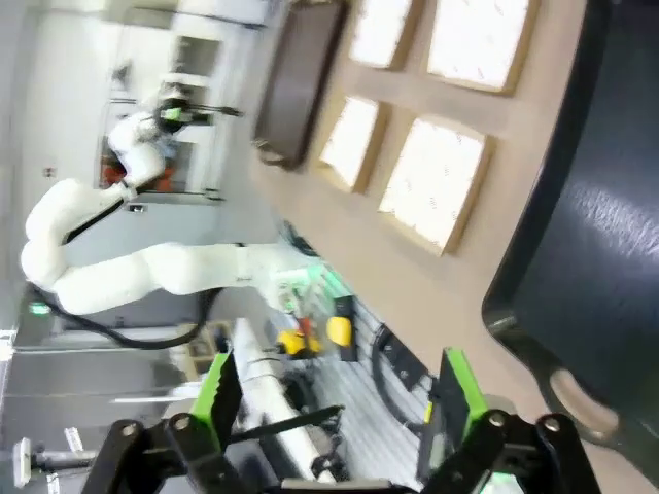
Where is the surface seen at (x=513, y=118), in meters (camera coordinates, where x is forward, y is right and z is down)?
(0.346, 0.194, -0.145)

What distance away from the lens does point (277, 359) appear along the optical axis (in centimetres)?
106.3

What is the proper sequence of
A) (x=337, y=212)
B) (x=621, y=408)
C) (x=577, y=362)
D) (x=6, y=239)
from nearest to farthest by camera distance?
1. (x=621, y=408)
2. (x=577, y=362)
3. (x=337, y=212)
4. (x=6, y=239)

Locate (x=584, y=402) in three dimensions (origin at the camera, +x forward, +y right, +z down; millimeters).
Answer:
(268, 233, 135)

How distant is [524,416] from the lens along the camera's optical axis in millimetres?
329

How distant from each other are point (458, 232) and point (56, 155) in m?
4.53

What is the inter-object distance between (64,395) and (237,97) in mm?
3658

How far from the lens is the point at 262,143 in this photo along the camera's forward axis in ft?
2.96

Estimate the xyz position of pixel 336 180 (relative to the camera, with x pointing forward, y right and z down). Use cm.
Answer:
(61.3, 1.0, -12.4)

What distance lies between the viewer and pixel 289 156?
783 mm

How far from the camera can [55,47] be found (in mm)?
2846

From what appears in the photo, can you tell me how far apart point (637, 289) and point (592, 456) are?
0.17 meters

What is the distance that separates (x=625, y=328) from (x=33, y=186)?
4.87 metres

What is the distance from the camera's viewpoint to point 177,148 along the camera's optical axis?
4.03 m

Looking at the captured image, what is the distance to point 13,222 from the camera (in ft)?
10.54

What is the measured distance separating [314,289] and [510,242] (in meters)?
0.67

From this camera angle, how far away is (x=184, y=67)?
3707 mm

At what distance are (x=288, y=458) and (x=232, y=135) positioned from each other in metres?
3.73

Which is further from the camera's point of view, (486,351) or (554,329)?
(486,351)

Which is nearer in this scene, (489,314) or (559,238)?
(559,238)

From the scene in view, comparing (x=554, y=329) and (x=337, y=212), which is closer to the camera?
(x=554, y=329)

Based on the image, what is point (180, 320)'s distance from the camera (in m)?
4.47

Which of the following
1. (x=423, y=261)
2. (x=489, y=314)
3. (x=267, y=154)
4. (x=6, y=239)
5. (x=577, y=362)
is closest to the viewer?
(x=577, y=362)
